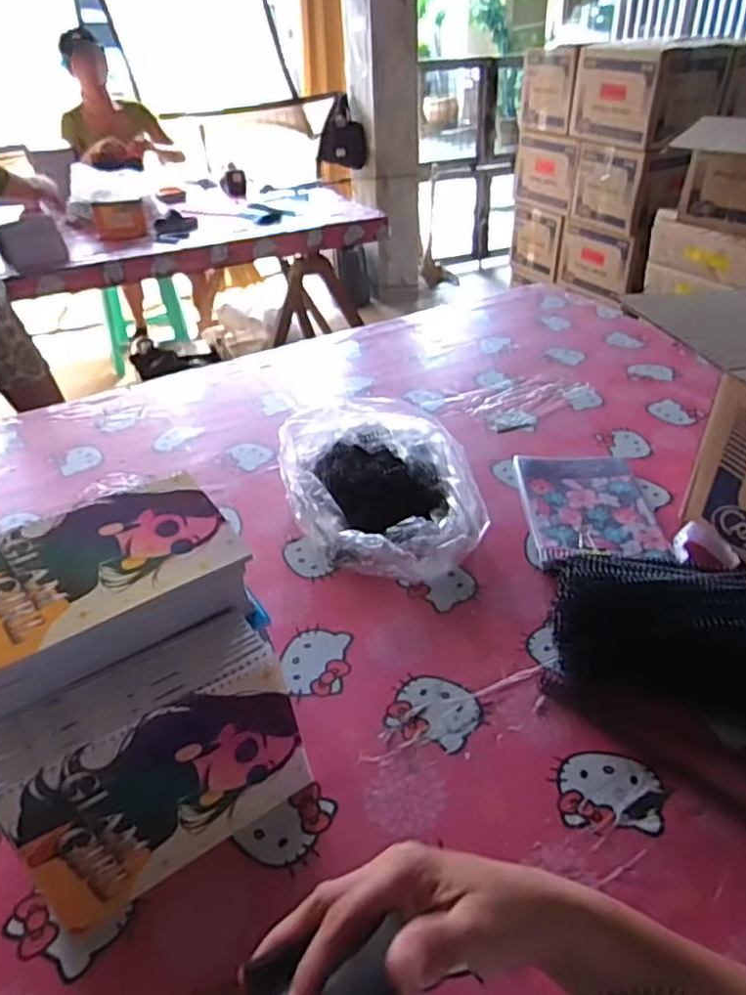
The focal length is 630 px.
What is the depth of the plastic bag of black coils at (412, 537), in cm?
81.9
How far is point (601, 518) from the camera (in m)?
0.81
